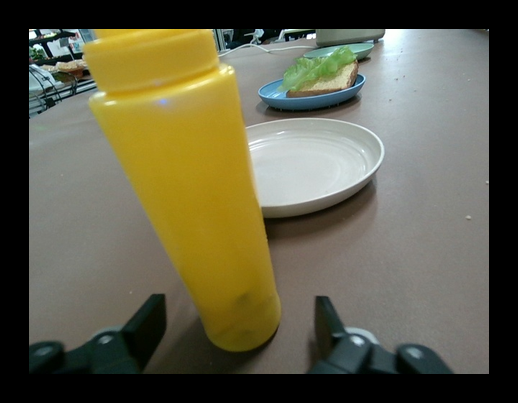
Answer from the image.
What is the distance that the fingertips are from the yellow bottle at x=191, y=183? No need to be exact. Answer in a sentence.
From the end effector fingertips to the yellow bottle at x=191, y=183 it is 99 millimetres.
